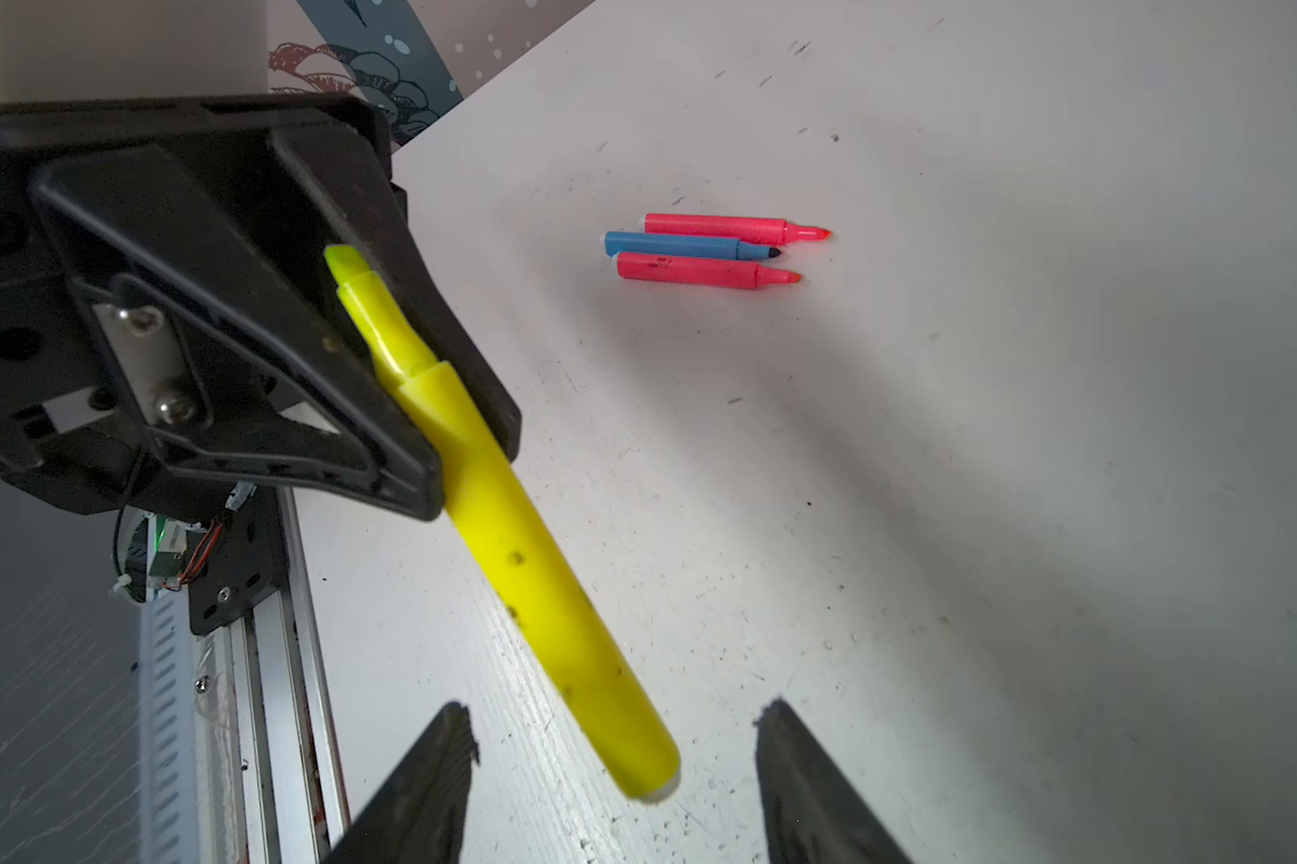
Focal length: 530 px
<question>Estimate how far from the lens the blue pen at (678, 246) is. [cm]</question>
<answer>34.0 cm</answer>
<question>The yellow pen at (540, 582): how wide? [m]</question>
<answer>0.014 m</answer>
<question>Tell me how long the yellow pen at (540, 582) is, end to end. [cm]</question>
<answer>11.6 cm</answer>
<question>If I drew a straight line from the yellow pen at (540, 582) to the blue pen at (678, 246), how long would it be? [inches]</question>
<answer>11.2 in</answer>
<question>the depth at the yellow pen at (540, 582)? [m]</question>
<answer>0.096 m</answer>
